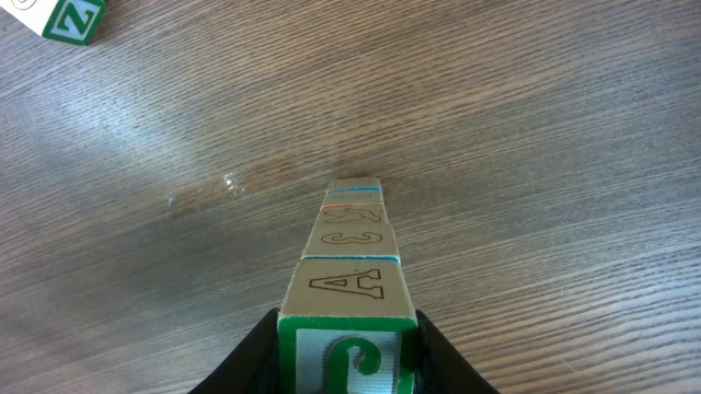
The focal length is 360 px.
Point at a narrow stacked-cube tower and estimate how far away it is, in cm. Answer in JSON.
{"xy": [346, 321], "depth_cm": 7.6}
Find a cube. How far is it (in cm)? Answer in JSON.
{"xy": [61, 20], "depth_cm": 18.6}
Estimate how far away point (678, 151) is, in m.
0.208
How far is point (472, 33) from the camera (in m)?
0.199
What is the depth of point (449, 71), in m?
0.204
